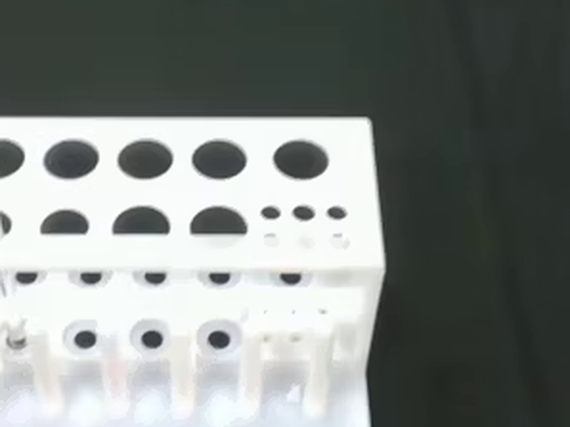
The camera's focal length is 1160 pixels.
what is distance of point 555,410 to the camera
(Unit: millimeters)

That's 489 mm.

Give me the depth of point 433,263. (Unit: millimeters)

I'd say 530 mm.

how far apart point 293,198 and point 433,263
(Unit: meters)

Around 0.118 m.

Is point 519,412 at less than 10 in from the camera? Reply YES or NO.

NO

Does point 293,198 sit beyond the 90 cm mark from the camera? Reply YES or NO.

NO

